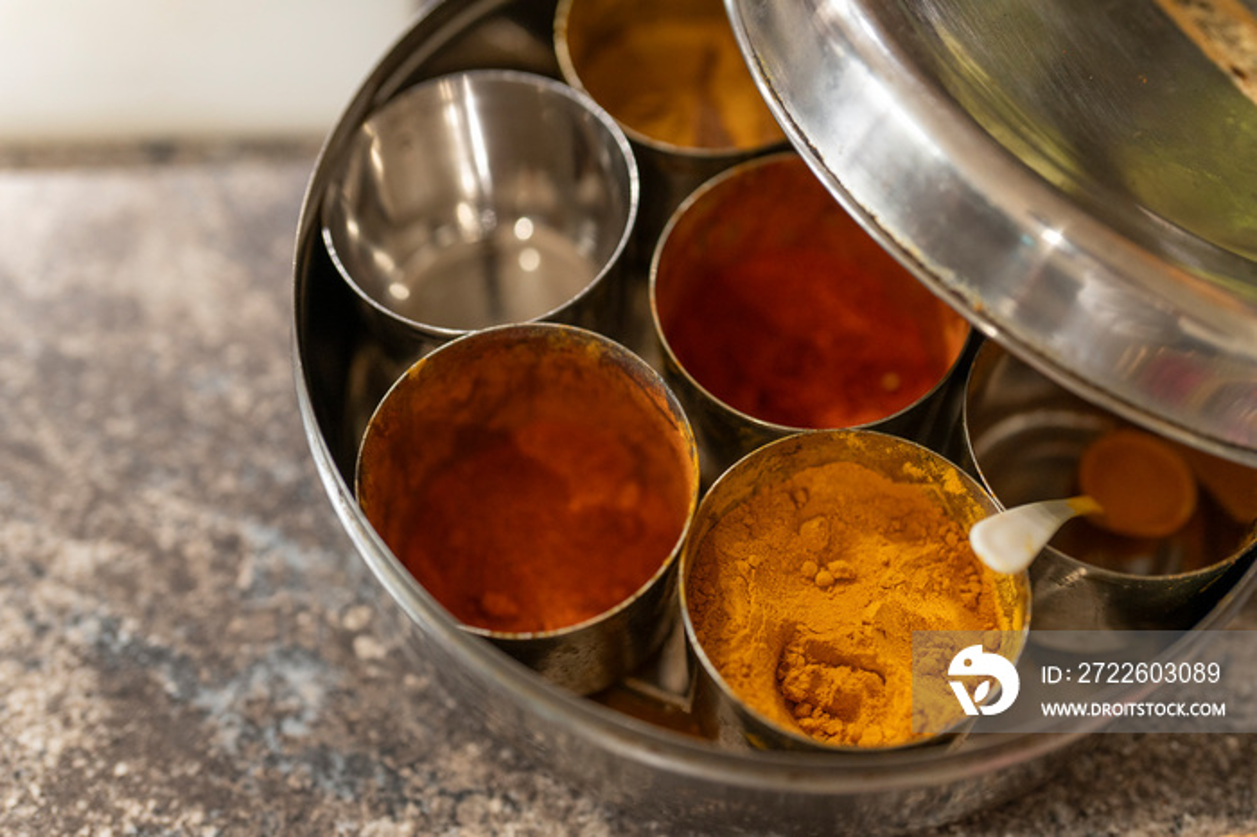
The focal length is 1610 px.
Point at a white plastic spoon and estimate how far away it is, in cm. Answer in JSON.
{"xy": [1024, 532], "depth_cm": 29.2}
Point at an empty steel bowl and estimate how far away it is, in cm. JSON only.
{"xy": [482, 207], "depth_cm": 39.6}
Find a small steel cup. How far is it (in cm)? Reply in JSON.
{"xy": [541, 421], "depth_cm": 35.0}
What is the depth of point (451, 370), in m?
0.33
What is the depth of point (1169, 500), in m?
0.35
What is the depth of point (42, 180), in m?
0.42
